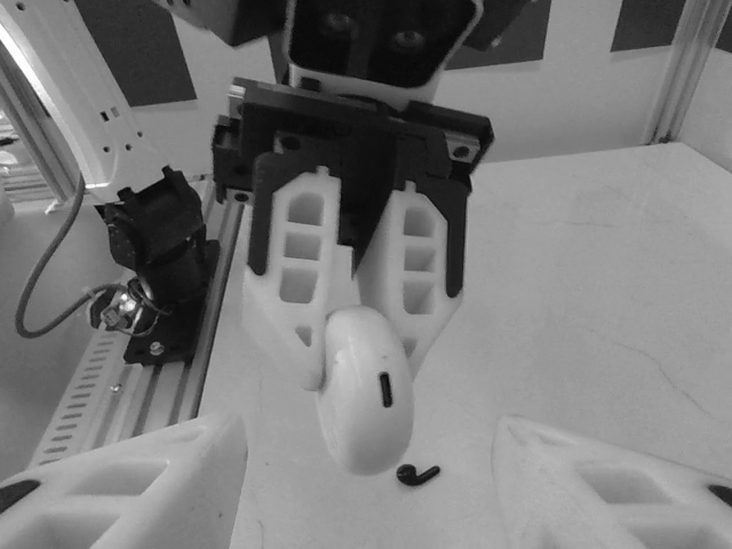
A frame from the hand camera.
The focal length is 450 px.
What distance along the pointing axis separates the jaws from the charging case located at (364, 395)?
17 millimetres
